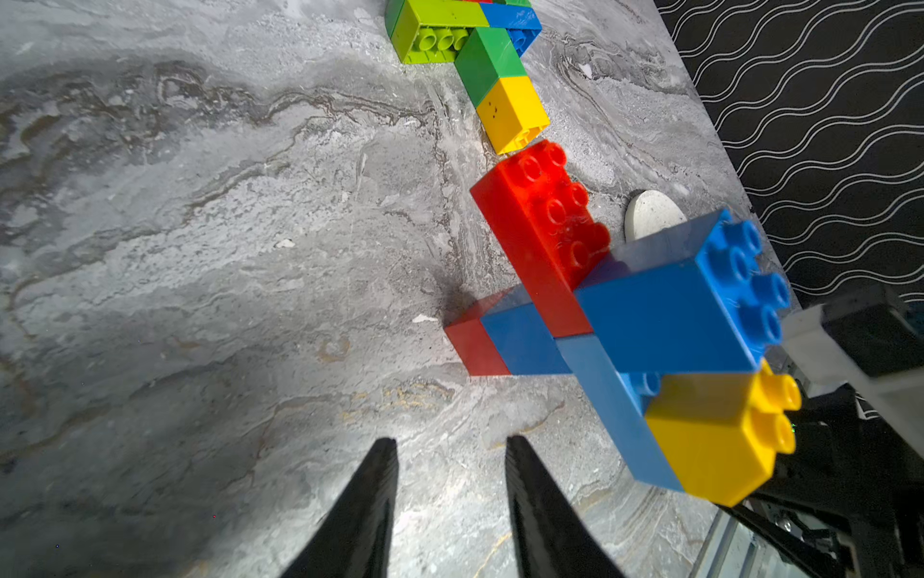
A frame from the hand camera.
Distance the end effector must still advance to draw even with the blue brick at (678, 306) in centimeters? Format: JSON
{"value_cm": 0.8}

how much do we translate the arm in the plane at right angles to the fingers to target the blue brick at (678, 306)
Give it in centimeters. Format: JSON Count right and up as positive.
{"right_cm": 5.7, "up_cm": 4.4}

